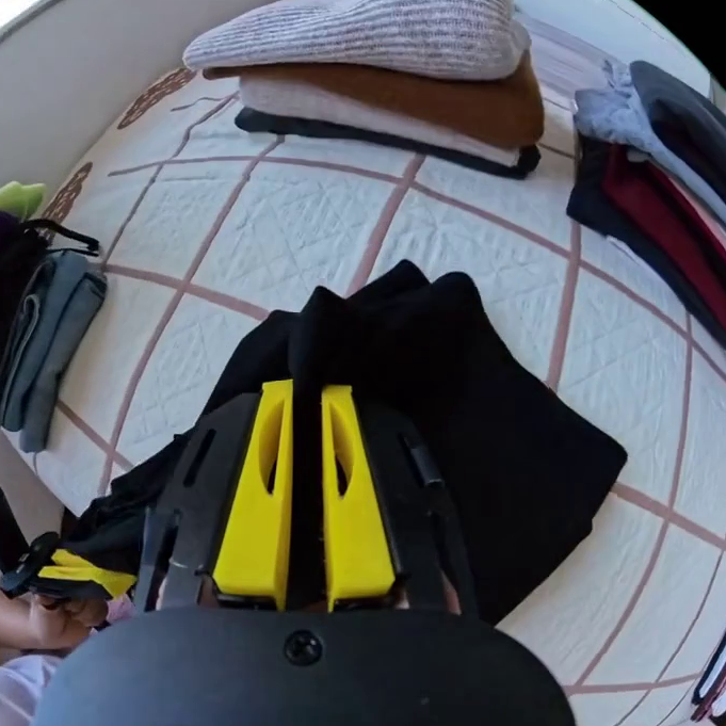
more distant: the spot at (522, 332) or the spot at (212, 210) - The spot at (212, 210)
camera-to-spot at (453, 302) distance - 8.8 inches
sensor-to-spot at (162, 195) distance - 13.2 inches
